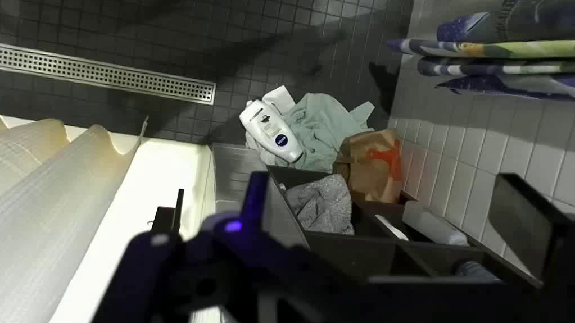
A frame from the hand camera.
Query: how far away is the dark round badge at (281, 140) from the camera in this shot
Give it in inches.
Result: 53 inches
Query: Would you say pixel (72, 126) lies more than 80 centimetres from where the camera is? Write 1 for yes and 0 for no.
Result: 1
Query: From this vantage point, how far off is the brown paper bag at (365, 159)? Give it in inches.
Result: 47 inches
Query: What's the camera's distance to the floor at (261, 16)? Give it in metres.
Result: 1.29 metres
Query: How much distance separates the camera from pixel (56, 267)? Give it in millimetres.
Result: 587 millimetres
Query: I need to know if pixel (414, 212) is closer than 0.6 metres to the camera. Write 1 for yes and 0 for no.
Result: 0
